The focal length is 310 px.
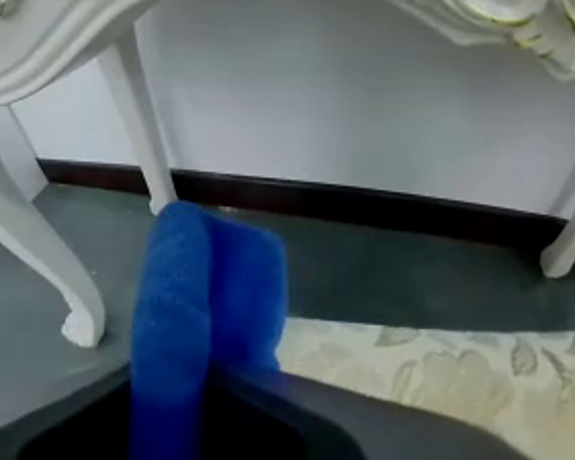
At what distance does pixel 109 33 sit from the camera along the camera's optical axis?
4.32 inches

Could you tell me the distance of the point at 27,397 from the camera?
424mm

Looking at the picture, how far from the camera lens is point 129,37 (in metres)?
0.419

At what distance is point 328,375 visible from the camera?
11.7 cm

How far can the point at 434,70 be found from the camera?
0.495 metres

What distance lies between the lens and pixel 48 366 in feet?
1.540

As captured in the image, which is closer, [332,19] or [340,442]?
[340,442]

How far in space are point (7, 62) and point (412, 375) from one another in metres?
0.233

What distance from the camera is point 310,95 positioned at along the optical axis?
0.554m

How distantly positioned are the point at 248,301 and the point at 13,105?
0.982 meters

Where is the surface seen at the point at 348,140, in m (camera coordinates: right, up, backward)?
(0.124, 0.171, -0.613)

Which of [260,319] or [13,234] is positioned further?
[13,234]

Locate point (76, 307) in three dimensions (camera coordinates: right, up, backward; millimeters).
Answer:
(-339, -140, -427)

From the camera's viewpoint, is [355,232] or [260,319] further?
[355,232]

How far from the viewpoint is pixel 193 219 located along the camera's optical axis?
11.8cm

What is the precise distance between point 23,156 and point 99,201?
0.315 metres

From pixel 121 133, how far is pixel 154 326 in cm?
72.9

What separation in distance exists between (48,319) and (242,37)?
70.6cm

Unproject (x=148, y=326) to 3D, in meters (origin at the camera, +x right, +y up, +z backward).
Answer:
(-0.043, -0.032, -0.091)

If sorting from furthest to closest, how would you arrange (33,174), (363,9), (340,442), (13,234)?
(33,174) → (363,9) → (13,234) → (340,442)

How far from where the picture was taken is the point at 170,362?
0.089 m

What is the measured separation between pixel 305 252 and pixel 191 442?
623mm

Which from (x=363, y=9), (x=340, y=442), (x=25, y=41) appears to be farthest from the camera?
(x=363, y=9)
